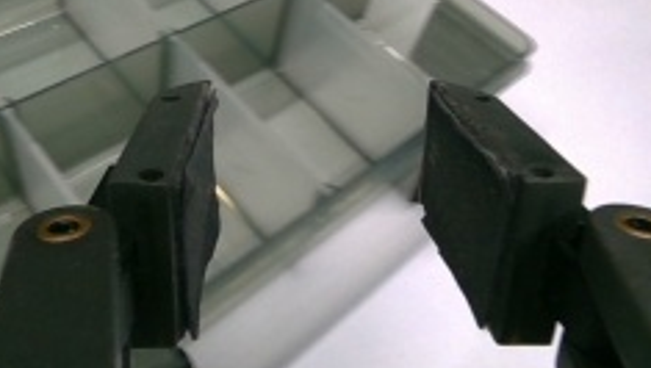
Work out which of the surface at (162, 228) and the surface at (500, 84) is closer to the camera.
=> surface at (162, 228)
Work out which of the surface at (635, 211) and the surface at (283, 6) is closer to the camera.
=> surface at (635, 211)
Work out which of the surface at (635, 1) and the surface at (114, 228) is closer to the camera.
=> surface at (114, 228)
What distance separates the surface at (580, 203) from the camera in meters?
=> 0.079
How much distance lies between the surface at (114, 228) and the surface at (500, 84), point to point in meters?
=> 0.143
